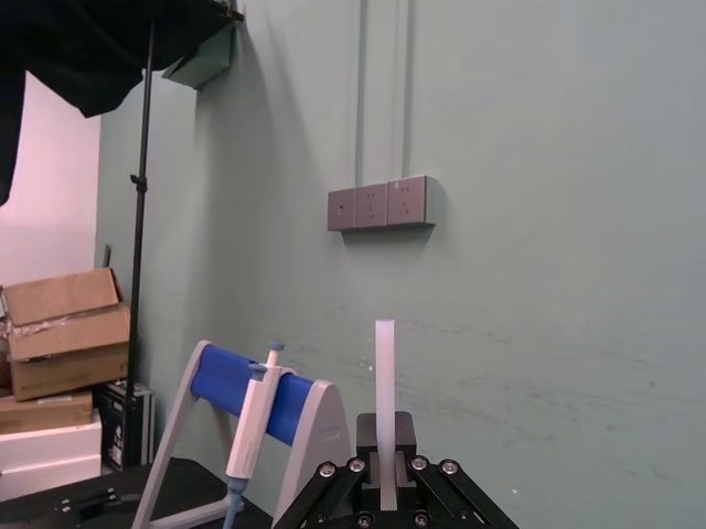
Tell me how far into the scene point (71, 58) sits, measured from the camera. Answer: About 41.2 inches
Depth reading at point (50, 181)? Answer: About 88.6 inches
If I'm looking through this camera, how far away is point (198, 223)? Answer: About 58.9 inches
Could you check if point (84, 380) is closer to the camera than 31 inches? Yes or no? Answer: No
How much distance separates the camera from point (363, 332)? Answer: About 36.2 inches
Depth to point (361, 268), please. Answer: About 36.6 inches
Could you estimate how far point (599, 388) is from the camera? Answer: About 23.6 inches
